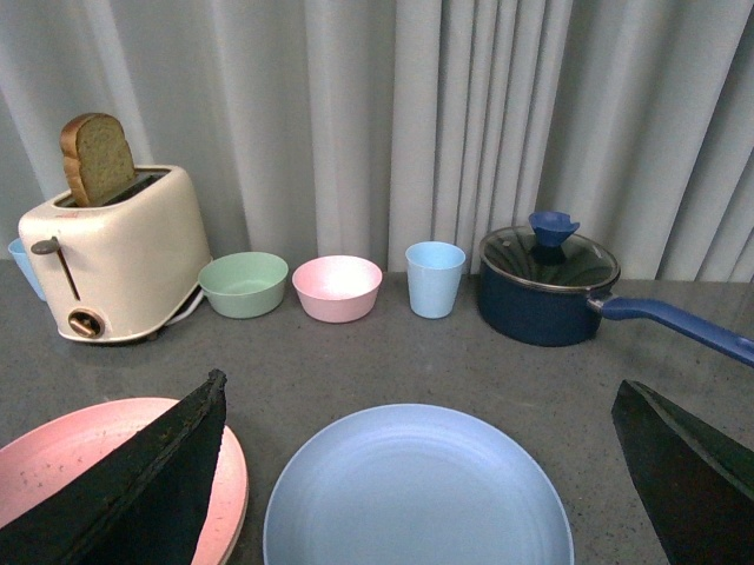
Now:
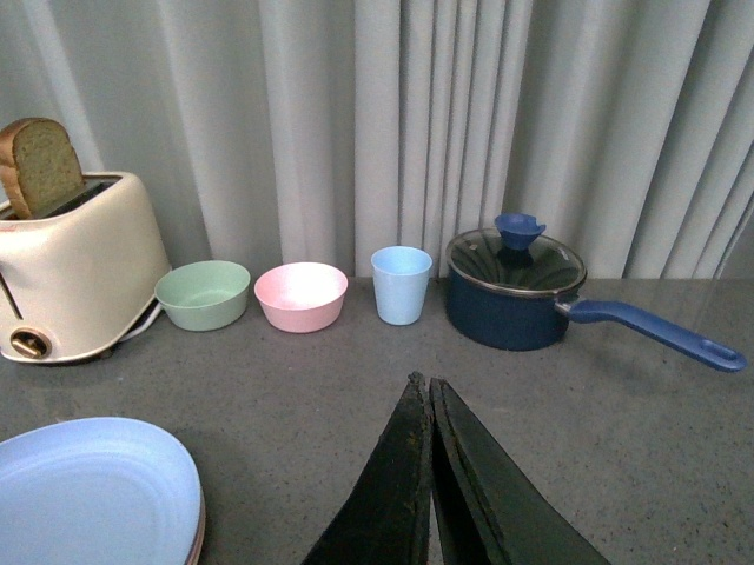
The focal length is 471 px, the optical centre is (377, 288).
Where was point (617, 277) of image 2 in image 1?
[651, 277]
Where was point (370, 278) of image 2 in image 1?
[404, 272]
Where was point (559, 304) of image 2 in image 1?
[591, 300]
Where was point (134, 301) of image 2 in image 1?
[179, 288]
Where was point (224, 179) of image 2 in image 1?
[265, 174]
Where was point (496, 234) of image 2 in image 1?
[529, 232]
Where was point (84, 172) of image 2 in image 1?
[136, 165]
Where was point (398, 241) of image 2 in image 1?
[432, 236]
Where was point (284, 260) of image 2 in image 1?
[320, 252]
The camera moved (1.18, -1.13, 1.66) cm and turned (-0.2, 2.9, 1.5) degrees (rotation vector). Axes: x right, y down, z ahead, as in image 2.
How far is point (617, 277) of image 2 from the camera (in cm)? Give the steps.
In image 1: (651, 277)
Lens distortion: small
With the camera's turn undone = (651, 277) rotated by (0.2, -2.9, -1.5) degrees = (620, 269)
Disparity in y = 269 - 277 = -8 px, too small to triangulate
Estimated depth ≈ 72.5 cm
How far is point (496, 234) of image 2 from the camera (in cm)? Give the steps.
In image 1: (529, 232)
Lens distortion: small
With the camera's turn undone = (529, 232) rotated by (0.2, -2.9, -1.5) degrees = (502, 228)
Disparity in x = 502 - 496 = 6 px, too small to triangulate
Estimated depth ≈ 62.4 cm
